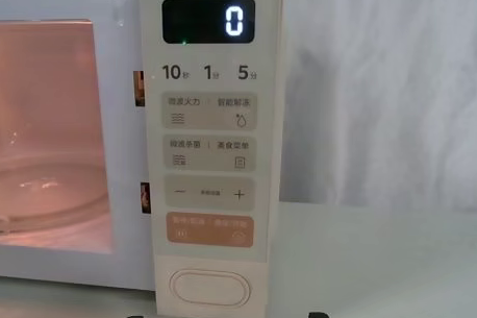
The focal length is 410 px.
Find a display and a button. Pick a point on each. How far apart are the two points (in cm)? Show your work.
Display: at (208, 21), depth ≈ 23.0 cm
Button: at (208, 290), depth ≈ 29.2 cm
Gap across the image ≈ 16.6 cm
Depth gap = 29.2 − 23.0 = 6.2 cm
Straight-line distance = √(gap across the image² + depth gap²) = √(16.6² + 6.2²) = 17.7 cm
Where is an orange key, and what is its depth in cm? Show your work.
Location: (208, 229)
Edge pixels: (166, 226), (253, 232)
Size in the image = √((253 − 166)² + (232 − 226)²) = 87 px
Real size ≈ 5.9 cm
Depth = focal length × real size / size in the image = 410 × 5.9 / 87 = 27.8 cm
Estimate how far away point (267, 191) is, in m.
0.26
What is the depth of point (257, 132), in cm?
24.7
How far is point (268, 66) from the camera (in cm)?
23.3
